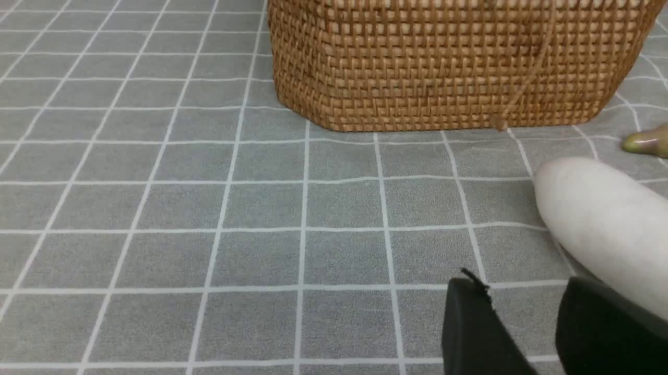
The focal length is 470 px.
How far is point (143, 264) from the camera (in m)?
0.248
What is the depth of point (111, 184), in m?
0.289
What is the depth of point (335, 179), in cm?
29.8
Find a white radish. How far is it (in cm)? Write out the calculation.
Position in the image: (604, 214)
Edge pixels: (588, 269), (640, 183)
Span in the image = √((640 − 588)² + (269 − 183)²) = 100 px
Physical span ≈ 5.0 cm
Depth = focal length × physical span / span in the image = 470 × 5.0 / 100 = 23.5 cm
